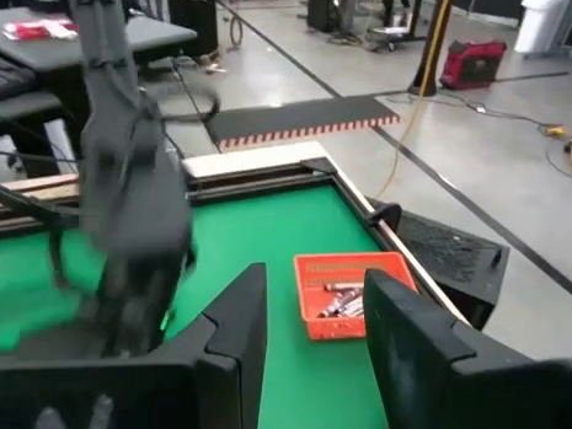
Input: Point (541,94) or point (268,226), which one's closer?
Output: Point (268,226), by the look of it.
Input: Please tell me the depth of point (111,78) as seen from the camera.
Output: It's 1.2 feet away.
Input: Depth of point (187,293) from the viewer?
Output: It's 1.9 feet away.
